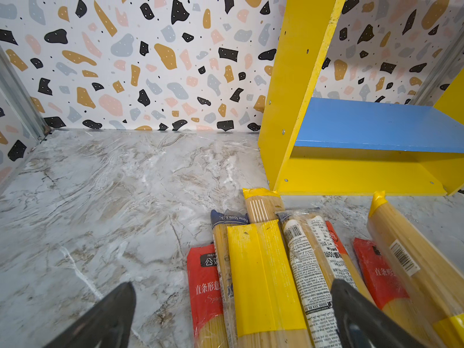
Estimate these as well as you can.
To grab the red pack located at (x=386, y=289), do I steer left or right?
Right
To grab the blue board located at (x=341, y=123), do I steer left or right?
Right
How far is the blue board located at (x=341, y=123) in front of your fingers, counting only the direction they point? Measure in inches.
14.7 in
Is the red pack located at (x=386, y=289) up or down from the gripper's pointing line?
Down
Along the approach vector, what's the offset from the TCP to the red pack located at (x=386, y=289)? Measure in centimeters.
14.7 cm
